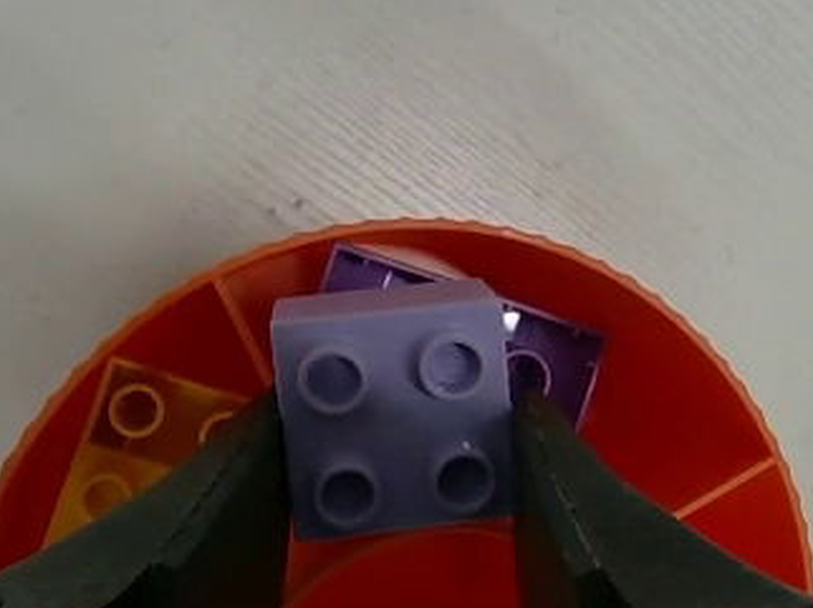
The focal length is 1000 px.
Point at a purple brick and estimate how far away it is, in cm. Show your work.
Position in the image: (392, 374)
Opposite edges: (382, 292), (408, 525)
Apparent size = sqrt((408 - 382)^2 + (525 - 292)^2) = 234 px
Real size ≈ 3.2 cm
Distance from the camera = focal length * real size / apparent size = 1000 * 3.2 / 234 = 13.7 cm
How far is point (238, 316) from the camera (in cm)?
16.0
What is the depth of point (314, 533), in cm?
13.5
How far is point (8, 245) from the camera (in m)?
0.239
